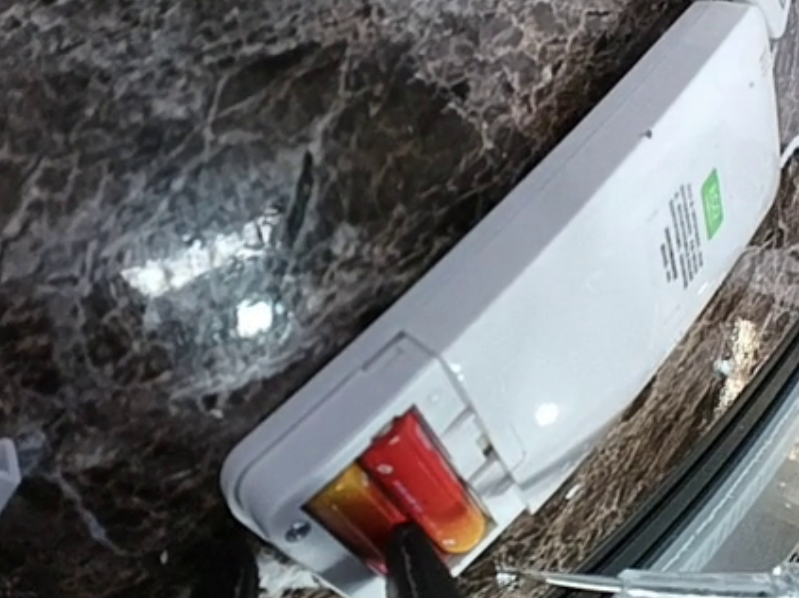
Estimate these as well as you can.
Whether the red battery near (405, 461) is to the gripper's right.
Yep.

